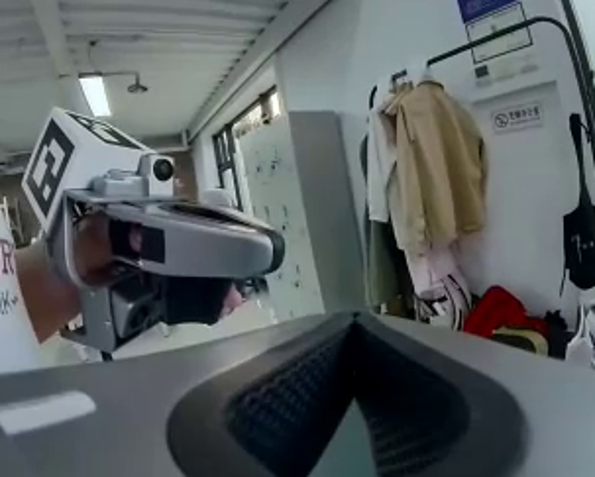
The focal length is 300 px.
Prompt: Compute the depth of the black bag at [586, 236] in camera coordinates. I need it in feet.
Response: 2.4 ft

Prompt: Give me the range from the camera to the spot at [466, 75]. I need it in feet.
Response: 3.8 ft

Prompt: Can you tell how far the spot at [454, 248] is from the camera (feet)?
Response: 5.0 ft

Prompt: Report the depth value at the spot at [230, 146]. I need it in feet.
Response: 16.6 ft

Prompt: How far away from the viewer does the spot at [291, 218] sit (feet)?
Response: 7.1 ft

